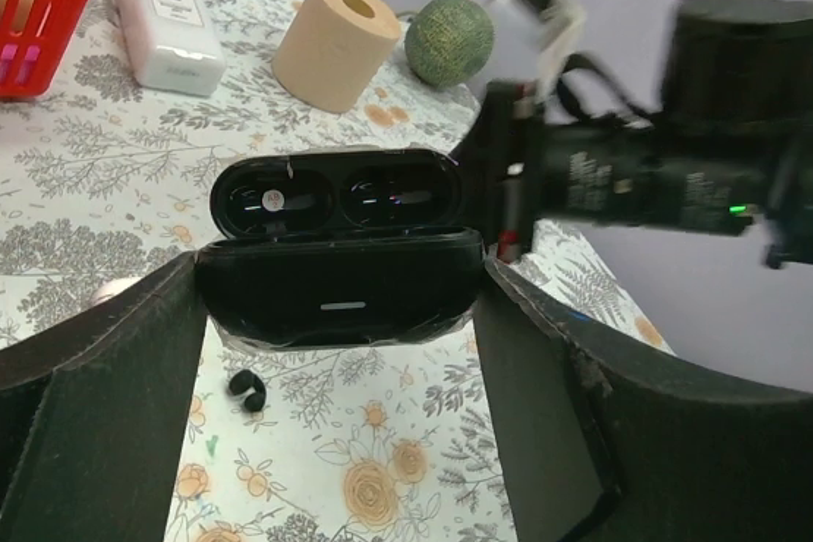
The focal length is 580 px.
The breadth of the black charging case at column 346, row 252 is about 64 mm.
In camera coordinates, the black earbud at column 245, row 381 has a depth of 362 mm.
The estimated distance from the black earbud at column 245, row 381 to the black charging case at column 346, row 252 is 265 mm.
